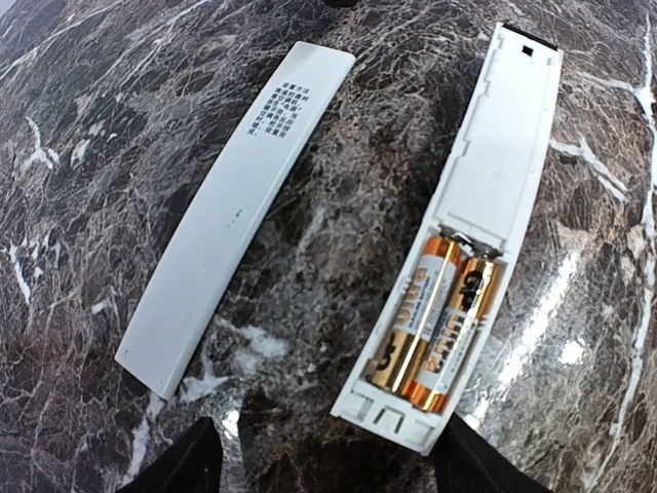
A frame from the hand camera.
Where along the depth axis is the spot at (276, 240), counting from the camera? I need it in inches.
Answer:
Roughly 4.7 in
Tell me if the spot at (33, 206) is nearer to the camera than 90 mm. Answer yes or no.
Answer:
No
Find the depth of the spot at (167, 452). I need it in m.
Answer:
Roughly 0.069 m
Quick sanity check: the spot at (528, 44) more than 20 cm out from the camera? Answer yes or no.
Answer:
No
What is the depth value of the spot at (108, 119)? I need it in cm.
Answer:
Roughly 14.8 cm
